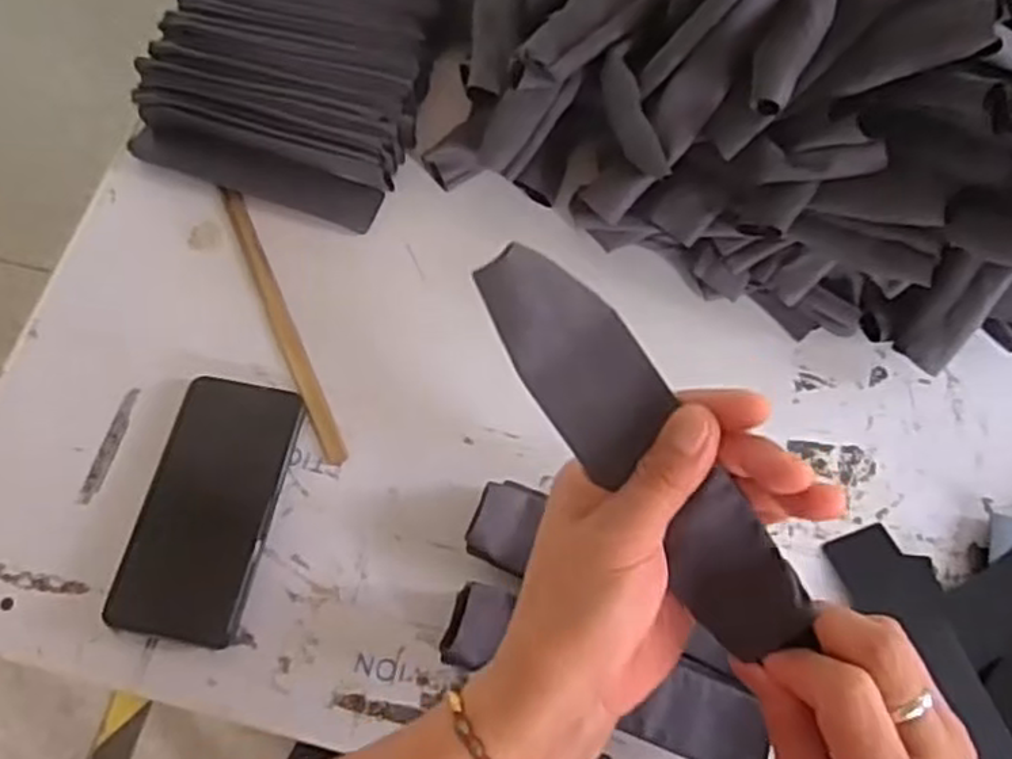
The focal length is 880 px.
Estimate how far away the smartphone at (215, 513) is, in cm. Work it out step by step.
Opposite edges: (243, 382), (163, 638)
Real span parallel to the image plane ≈ 16.9 cm
Span in the image = √((243 − 163)² + (638 − 382)²) = 268 px
Depth = focal length × real span ÷ span in the image = 880 × 16.9 ÷ 268 = 55.5 cm
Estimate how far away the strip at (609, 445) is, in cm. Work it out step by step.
Opposite edges: (503, 249), (786, 649)
Real span parallel to the image plane ≈ 18.3 cm
Span in the image = √((786 − 503)² + (649 − 249)²) = 490 px
Depth = focal length × real span ÷ span in the image = 880 × 18.3 ÷ 490 = 32.9 cm
